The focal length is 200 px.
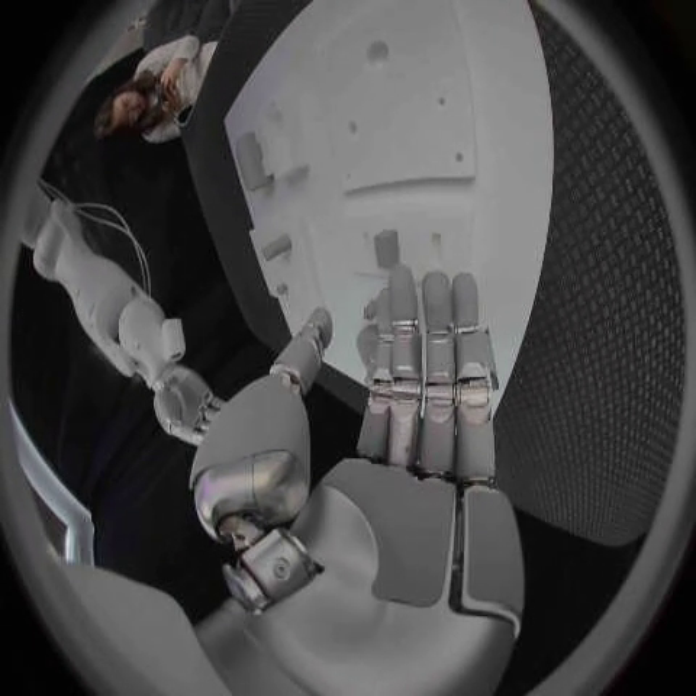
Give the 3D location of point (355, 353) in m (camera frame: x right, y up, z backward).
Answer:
(0.008, -0.004, -0.282)

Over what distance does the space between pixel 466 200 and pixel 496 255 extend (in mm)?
36

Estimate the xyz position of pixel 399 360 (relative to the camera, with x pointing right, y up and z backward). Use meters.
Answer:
(0.025, -0.004, -0.100)

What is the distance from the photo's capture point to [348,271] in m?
0.204

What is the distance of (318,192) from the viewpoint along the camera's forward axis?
0.173m

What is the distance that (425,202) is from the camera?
0.122 m

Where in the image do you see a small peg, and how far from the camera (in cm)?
(386,247), 13.6 cm

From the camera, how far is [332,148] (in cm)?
13.7

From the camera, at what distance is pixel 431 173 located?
10.2cm

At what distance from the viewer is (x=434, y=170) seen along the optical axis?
100mm

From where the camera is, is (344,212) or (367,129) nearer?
(367,129)

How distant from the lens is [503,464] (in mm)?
197

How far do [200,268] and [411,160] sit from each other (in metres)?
1.201

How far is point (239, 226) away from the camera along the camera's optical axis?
0.317 metres

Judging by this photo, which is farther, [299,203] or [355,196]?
[299,203]

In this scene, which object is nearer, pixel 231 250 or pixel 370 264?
pixel 370 264

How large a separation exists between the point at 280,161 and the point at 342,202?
0.250 ft

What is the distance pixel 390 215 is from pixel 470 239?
2.40 inches
